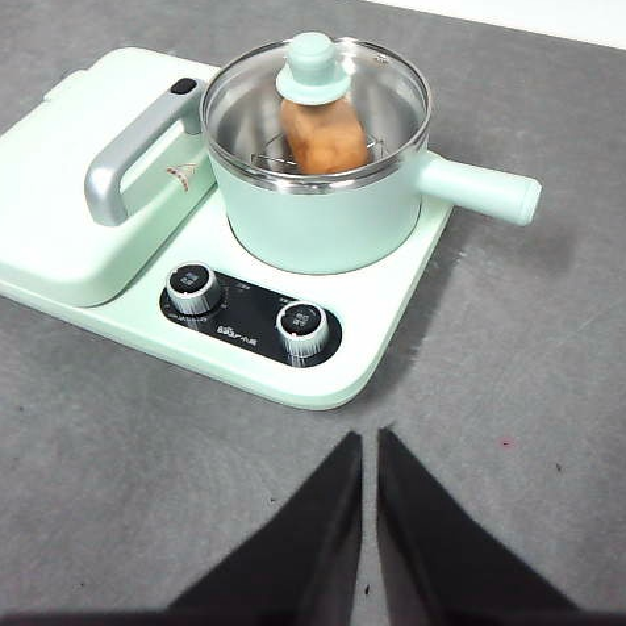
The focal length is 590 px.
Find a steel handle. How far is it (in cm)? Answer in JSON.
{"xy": [105, 178], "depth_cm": 39.4}
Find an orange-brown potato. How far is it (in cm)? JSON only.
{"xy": [324, 141], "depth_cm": 39.8}
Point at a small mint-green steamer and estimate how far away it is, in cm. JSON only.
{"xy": [318, 212], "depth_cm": 37.9}
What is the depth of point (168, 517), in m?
0.382
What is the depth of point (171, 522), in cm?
38.0
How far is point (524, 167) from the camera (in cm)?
57.6
